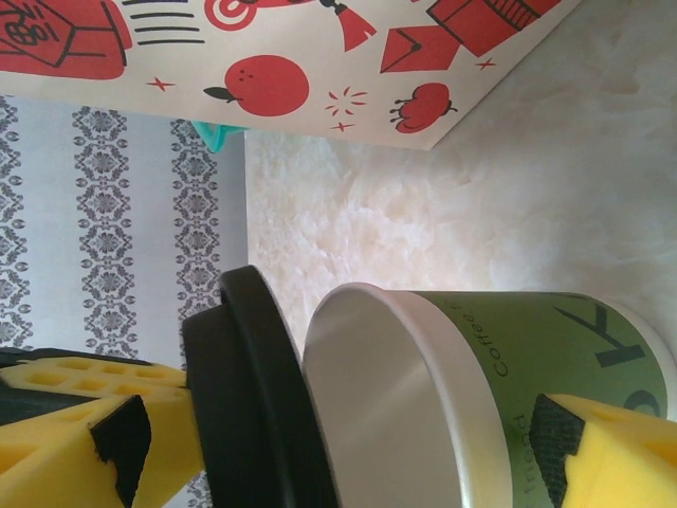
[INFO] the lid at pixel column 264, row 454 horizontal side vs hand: left
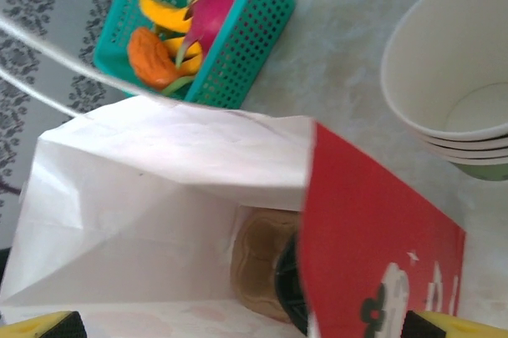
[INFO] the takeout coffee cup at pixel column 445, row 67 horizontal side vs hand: right
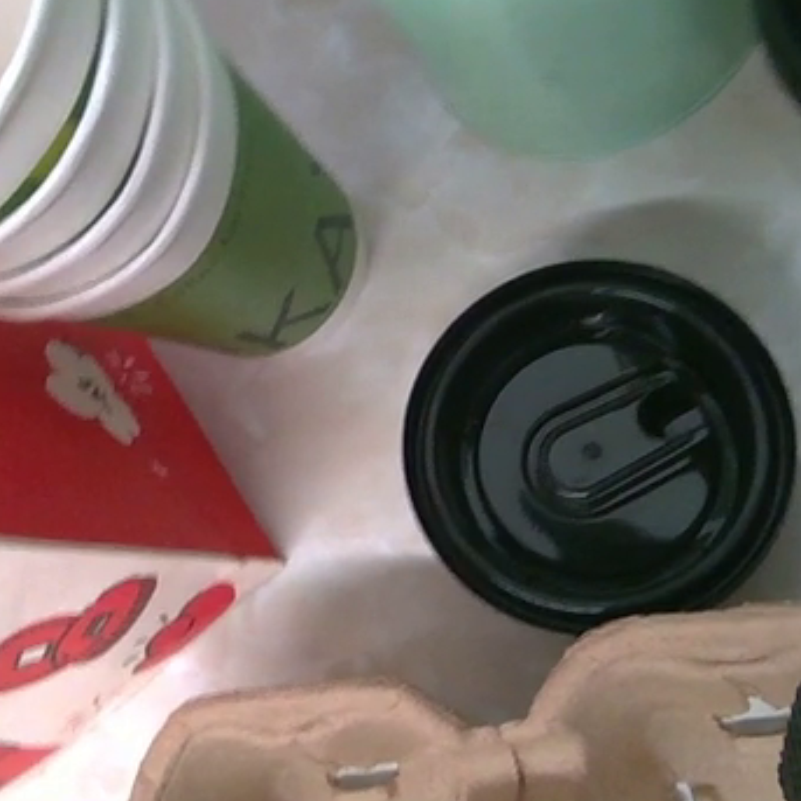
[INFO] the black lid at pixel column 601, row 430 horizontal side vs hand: right
